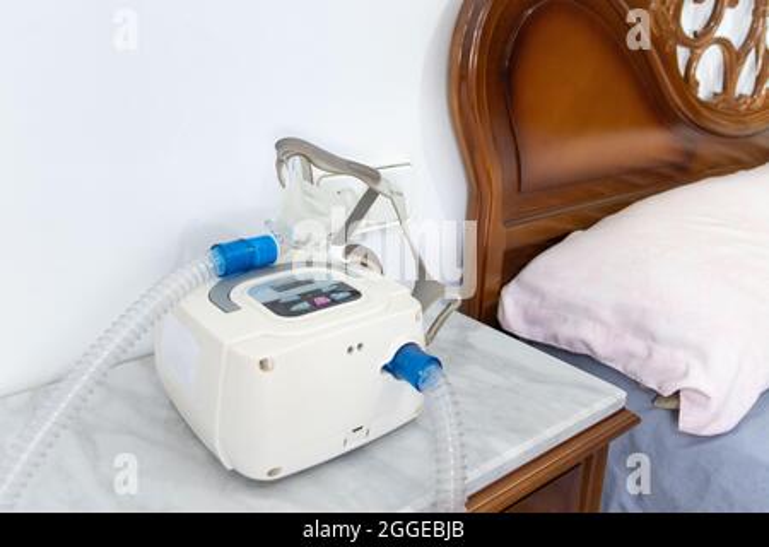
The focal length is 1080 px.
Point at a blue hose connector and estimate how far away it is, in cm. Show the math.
Position in the image: (245, 255)
Edge pixels: (214, 262), (279, 248)
Apparent size = sqrt((279 - 214)^2 + (262 - 248)^2) = 66 px
Real size ≈ 5.3 cm
Distance = focal length * real size / apparent size = 1080 * 5.3 / 66 = 86.7 cm
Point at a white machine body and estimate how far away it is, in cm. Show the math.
Position in the image: (289, 364)
Edge pixels: (163, 382), (422, 344)
Apparent size = sqrt((422 - 163)^2 + (382 - 344)^2) = 262 px
Real size ≈ 19.8 cm
Distance = focal length * real size / apparent size = 1080 * 19.8 / 262 = 81.6 cm
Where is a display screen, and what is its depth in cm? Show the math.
Position in the image: (303, 294)
Edge pixels: (252, 296), (359, 293)
Apparent size = sqrt((359 - 252)^2 + (296 - 293)^2) = 107 px
Real size ≈ 8.5 cm
Distance = focal length * real size / apparent size = 1080 * 8.5 / 107 = 85.8 cm
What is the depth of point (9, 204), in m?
0.875
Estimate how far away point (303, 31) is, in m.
0.982
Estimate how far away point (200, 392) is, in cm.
81.8
